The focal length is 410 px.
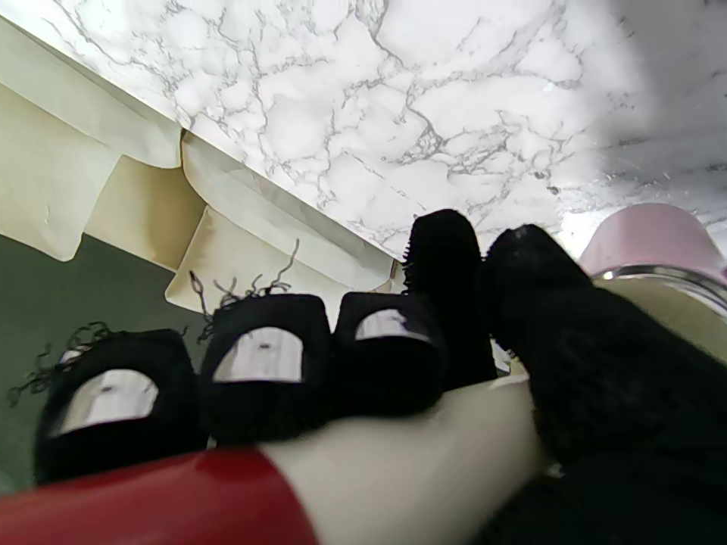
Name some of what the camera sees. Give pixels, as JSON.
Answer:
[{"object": "cup brush", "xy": [382, 469]}, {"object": "thermos", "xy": [675, 266]}]

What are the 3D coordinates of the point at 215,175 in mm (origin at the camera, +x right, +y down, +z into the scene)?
(-211, -139, 587)

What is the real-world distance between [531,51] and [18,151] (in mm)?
509

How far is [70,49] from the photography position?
35.9 cm

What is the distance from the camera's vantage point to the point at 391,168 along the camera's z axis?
40.7cm

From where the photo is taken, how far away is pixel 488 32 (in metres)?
0.242

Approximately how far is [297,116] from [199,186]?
10.73 inches

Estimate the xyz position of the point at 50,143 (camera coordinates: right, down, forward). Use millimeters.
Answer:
(-354, -146, 459)

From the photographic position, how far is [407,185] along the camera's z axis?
0.430 meters

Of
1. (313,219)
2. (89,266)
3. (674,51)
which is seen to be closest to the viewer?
(674,51)

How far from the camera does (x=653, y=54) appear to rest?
228 millimetres

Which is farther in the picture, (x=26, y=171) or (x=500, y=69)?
(x=26, y=171)

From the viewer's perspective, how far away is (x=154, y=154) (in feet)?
1.757

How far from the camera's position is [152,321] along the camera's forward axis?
1.816ft

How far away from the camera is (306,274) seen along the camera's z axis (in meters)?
0.722

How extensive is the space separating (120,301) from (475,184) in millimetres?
454

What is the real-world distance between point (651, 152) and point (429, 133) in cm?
15.9

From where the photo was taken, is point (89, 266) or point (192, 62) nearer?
point (192, 62)
